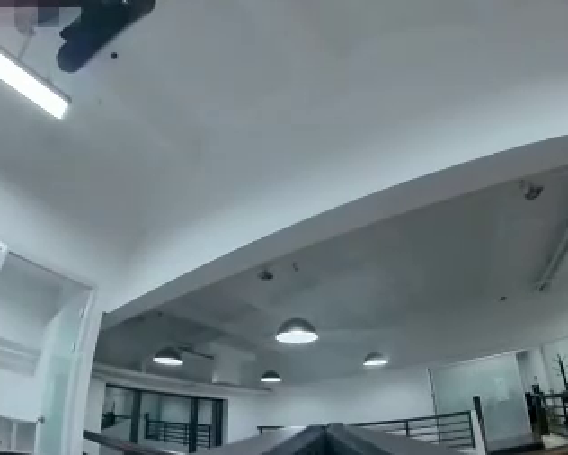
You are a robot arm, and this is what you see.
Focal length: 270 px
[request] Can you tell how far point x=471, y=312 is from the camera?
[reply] approximately 5341 millimetres
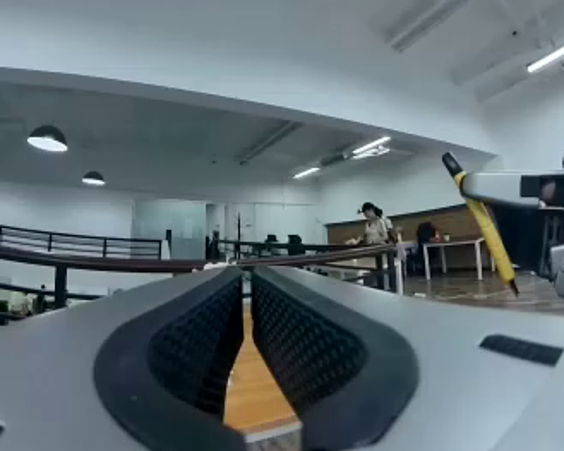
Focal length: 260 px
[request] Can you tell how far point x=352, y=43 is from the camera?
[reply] approximately 2517 millimetres
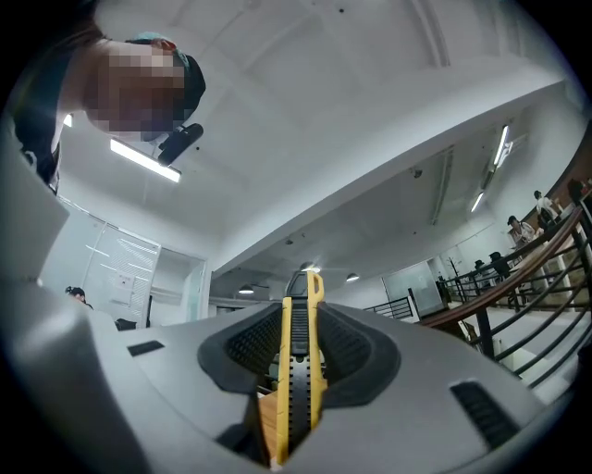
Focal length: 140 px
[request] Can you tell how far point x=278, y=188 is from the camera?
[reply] approximately 2077 millimetres
